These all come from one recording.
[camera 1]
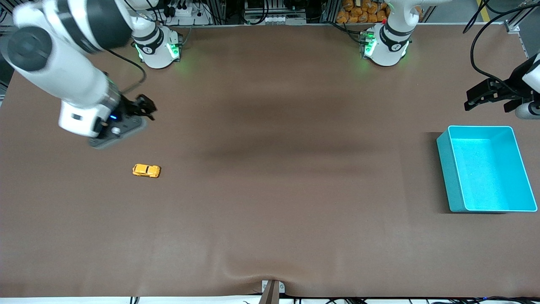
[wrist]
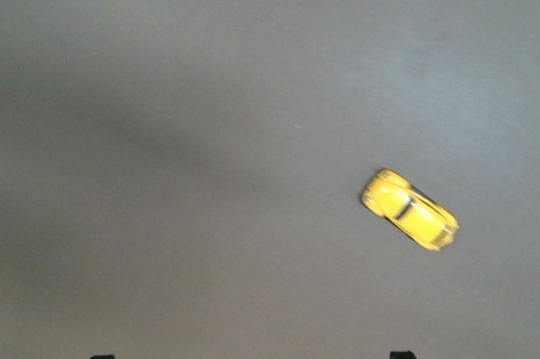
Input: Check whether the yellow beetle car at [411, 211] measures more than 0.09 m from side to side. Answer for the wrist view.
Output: no
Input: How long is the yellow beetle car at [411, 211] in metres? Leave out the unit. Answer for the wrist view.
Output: 0.113
